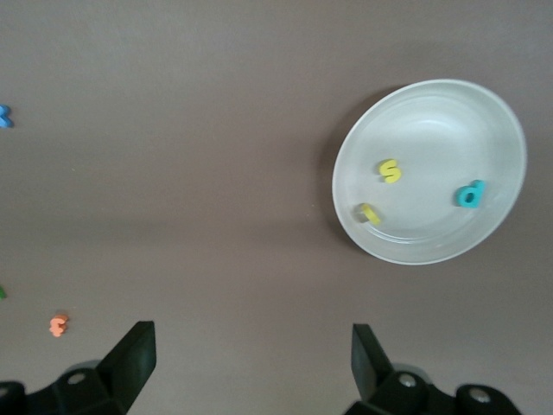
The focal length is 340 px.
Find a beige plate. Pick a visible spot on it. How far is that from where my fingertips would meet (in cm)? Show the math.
Where the fingertips would meet: pixel (256, 330), depth ≈ 16.4 cm
Beige plate: pixel (483, 111), depth ≈ 33.1 cm
Ahead = object depth − fingertip depth = 33.1 − 16.4 = 16.7 cm
Right of the fingertips ≈ 21.5 cm
Down from the fingertips ≈ -15.6 cm
Distance = √(ahead² + right² + down²) = √(16.7² + 21.5² + (-15.6)²) = 31.4 cm
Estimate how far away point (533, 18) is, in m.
0.32
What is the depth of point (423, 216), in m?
0.38
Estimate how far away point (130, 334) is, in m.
0.13
